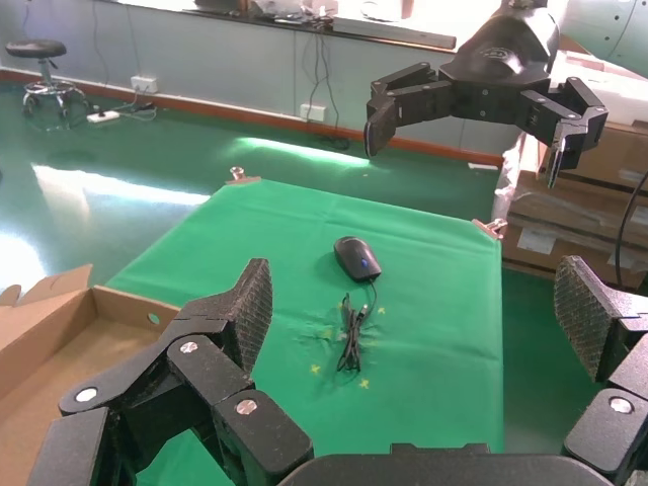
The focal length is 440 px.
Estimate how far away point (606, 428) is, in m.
0.080
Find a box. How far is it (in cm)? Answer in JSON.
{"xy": [50, 336], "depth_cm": 52.8}
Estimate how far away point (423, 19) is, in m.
2.837
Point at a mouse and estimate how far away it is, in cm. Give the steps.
Location: (354, 253)
Edge pixels: (343, 266), (372, 251)
Apparent size = √((372 - 343)² + (266 - 251)²) = 33 px
Real size ≈ 5.5 cm
Depth = focal length · real size / apparent size = 440 · 5.5 / 33 = 73.3 cm
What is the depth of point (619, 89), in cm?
164.2
